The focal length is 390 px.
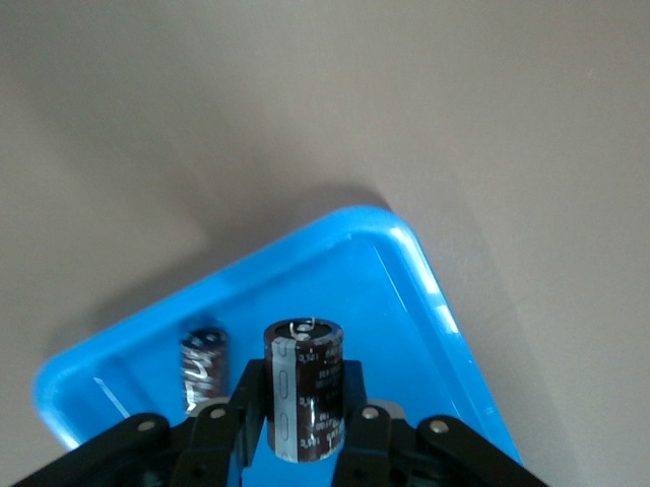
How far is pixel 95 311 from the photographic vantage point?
26.6cm

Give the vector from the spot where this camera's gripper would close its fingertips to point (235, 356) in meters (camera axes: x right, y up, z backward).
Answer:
(-0.054, -0.013, -0.107)

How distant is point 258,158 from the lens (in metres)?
0.24

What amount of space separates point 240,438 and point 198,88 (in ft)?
0.63

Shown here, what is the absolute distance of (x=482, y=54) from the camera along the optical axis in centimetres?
22.5

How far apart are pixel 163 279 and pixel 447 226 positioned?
190mm

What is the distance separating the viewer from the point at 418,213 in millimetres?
251

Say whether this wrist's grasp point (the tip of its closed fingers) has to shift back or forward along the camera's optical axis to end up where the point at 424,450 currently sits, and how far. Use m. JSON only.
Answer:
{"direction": "back", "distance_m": 0.058}

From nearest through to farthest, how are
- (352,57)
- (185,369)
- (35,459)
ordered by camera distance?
(352,57), (185,369), (35,459)

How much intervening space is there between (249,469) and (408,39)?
12.60 inches

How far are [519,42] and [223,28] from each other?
0.17 metres

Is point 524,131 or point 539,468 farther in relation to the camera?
point 539,468

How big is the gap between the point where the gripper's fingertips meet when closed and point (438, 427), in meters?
0.07

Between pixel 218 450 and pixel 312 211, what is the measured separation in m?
0.17

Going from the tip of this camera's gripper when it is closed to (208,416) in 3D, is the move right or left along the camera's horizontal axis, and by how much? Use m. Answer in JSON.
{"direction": "left", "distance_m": 0.025}

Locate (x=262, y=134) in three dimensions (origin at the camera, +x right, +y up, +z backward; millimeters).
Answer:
(-39, 68, -236)

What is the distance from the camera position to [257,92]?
22.9cm

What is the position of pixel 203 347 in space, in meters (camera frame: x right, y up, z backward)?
(-0.078, -0.062, -0.244)

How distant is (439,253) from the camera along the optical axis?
259 mm

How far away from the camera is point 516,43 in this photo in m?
0.22

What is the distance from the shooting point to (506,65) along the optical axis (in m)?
0.23

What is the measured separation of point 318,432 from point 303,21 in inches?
8.20

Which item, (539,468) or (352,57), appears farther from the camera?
(539,468)

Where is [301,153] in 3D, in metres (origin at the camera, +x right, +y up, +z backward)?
(-0.016, 0.057, -0.239)

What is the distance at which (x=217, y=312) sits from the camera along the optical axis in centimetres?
26.2

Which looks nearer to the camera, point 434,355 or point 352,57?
point 352,57

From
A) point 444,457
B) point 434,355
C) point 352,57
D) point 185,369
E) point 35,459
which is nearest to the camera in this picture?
point 444,457
